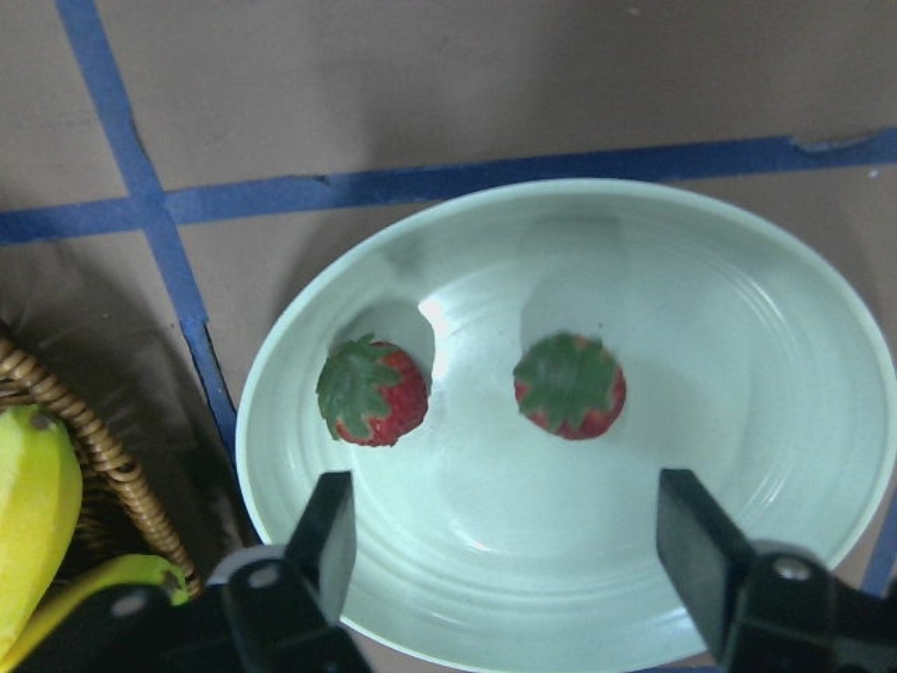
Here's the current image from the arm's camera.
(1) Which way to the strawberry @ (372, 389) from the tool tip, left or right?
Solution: Left
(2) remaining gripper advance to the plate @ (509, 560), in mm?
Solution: 77 millimetres
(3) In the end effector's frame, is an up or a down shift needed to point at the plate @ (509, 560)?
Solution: Down
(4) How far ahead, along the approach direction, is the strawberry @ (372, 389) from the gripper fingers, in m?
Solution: 0.025 metres
